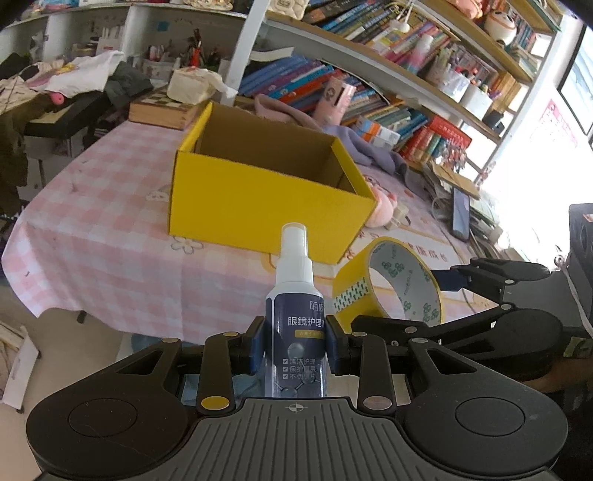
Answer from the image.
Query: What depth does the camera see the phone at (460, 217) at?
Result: approximately 69.7 centimeters
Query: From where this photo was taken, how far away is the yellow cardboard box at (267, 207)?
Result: approximately 31.3 centimeters
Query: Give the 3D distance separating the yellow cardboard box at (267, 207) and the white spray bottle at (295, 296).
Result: approximately 19.5 centimeters
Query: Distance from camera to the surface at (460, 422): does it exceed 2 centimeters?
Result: yes
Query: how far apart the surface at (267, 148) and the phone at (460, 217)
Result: approximately 57.9 centimeters
